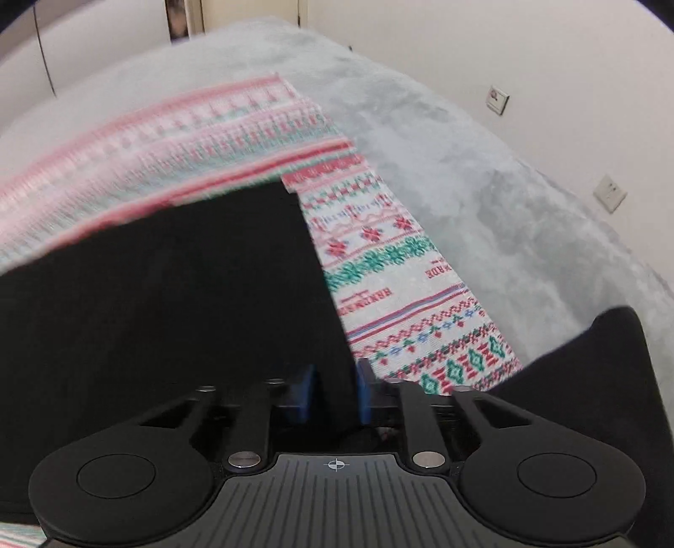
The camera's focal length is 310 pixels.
Question: What's the depth to the point at 450,48? Round it. Use a full sentence.
Answer: The range from the camera to the point at 450,48 is 0.87 m.

Question: Identify the one closer to the camera: the point at 325,419 or the point at 281,152. Use a full sentence.
Answer: When the point at 325,419 and the point at 281,152 are compared by distance to the camera, the closer is the point at 325,419.

Question: farther from camera: the point at 276,131 or the point at 532,173? Use a full sentence.
Answer: Of the point at 276,131 and the point at 532,173, the one sitting further away is the point at 276,131.

Question: Say the depth of the point at 91,398. Round it. Use a full sentence.
Answer: The camera is separated from the point at 91,398 by 0.15 m.

Question: Depth estimate for the point at 388,233, please. Round it. Use a full sentence.
Answer: The scene depth at the point at 388,233 is 0.23 m.

Question: Say how far the point at 532,173 is from the point at 281,152. Round it. Use a full sentence.
Answer: The vector from the point at 532,173 to the point at 281,152 has a length of 0.26 m.

